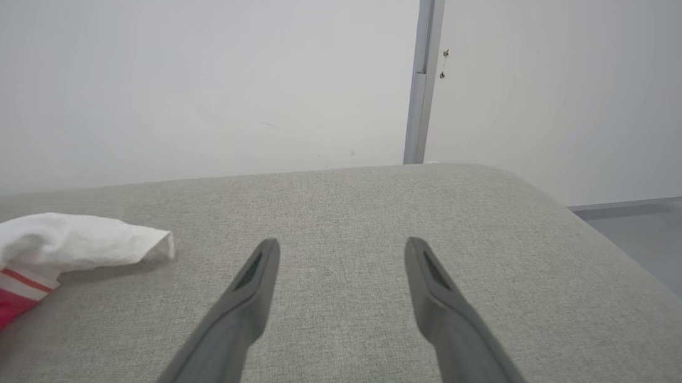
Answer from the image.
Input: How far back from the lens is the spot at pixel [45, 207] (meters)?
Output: 0.329 m
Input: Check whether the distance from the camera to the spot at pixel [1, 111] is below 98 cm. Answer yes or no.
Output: Yes
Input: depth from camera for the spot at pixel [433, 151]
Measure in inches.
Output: 26.5 in
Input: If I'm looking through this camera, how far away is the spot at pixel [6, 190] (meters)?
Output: 0.509 m
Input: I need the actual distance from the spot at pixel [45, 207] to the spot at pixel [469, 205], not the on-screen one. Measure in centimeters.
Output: 47.1 cm
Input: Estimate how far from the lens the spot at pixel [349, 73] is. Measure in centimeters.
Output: 52.3 cm
